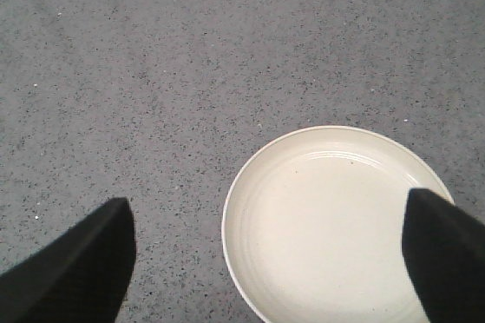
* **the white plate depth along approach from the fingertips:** 225 millimetres
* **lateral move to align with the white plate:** 46 millimetres to the right
